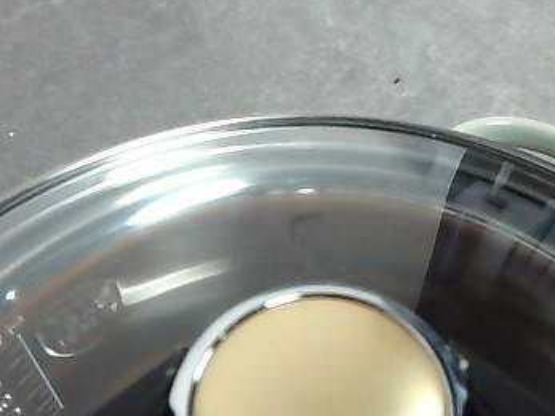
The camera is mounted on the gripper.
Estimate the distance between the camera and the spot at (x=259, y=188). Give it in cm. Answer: 19.1 cm
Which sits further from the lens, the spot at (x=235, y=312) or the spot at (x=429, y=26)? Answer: the spot at (x=429, y=26)
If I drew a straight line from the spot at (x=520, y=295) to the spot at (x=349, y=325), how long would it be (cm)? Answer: 7.5 cm
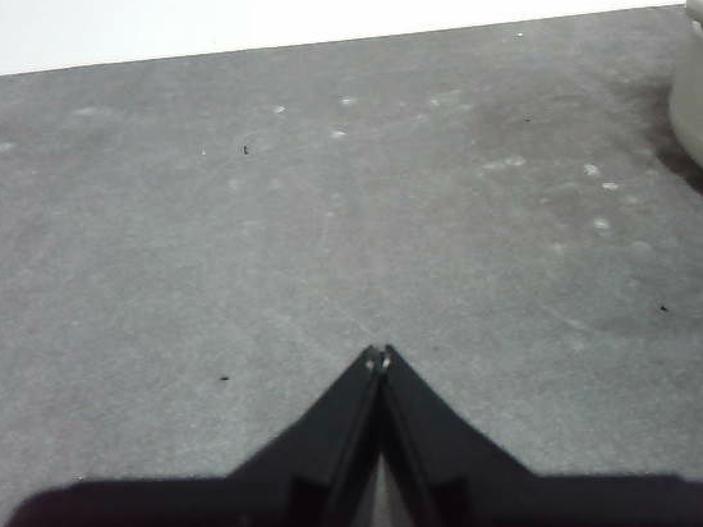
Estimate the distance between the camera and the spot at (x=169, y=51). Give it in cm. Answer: 69.0 cm
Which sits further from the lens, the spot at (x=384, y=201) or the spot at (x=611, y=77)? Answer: the spot at (x=611, y=77)
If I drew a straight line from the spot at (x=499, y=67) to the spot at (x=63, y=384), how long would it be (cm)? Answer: 48.7 cm
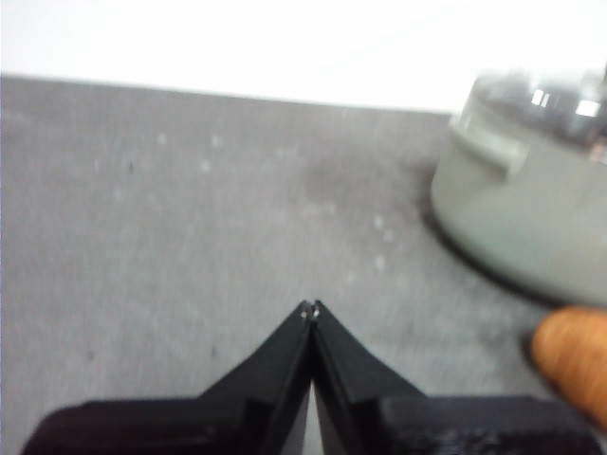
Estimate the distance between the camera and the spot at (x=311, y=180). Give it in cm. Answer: 50.3 cm
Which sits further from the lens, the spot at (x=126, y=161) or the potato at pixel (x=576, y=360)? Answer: the spot at (x=126, y=161)
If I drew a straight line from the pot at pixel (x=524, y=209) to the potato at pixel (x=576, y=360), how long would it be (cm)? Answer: 11.7 cm
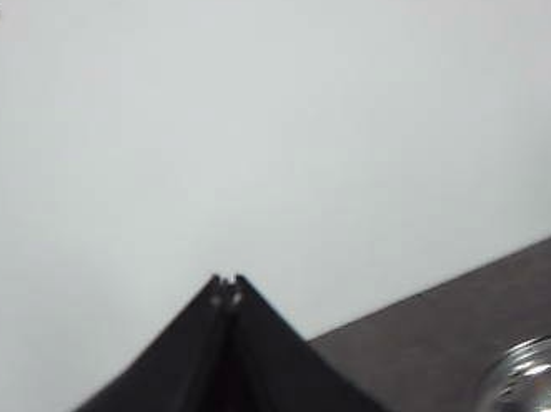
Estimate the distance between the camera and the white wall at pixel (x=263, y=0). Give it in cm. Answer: 79.5 cm
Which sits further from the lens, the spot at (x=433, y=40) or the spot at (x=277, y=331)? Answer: the spot at (x=433, y=40)
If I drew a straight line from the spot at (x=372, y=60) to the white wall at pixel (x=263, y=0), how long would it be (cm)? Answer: 15.3 cm
